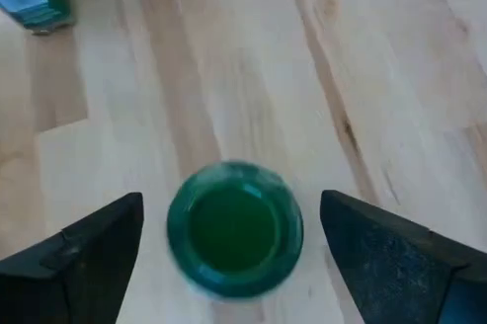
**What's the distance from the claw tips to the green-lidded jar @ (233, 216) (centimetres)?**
Roughly 0.6 centimetres

